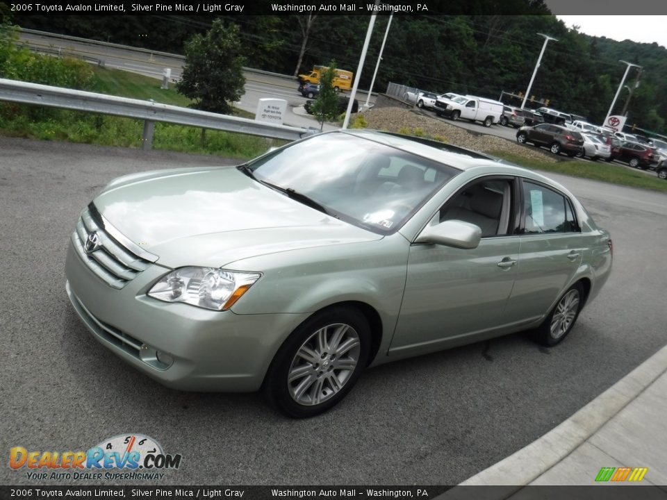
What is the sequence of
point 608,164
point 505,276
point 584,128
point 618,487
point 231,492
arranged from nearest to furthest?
1. point 231,492
2. point 618,487
3. point 505,276
4. point 608,164
5. point 584,128

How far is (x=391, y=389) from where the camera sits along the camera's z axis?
4.40 meters

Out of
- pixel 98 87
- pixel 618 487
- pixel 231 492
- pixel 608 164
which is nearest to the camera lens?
pixel 231 492

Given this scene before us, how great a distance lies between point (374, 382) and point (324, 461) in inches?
44.6

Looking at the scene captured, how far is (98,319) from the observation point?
3.50 m

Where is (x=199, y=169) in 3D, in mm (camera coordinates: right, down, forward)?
(-1109, -668, 5027)

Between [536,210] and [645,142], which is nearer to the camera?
[536,210]

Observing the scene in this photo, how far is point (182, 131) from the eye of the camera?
48.2ft

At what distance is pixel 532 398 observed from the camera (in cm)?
479

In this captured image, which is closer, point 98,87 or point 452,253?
point 452,253

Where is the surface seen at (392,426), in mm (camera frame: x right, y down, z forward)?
(379, 1136, 3930)

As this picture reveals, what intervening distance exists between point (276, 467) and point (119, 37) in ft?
217

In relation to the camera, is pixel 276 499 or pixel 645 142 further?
pixel 645 142

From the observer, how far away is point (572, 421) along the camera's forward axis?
4359mm

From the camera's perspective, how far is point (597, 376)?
5.57m

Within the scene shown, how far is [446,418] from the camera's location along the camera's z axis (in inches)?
165

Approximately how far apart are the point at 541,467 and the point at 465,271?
4.49ft

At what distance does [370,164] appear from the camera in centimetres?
470

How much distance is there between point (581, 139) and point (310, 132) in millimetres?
29041

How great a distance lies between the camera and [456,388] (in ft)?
15.3

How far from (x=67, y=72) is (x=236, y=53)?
1120cm

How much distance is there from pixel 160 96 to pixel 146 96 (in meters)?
1.86

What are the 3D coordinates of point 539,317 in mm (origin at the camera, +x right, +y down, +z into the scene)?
(1873, 610, 5539)
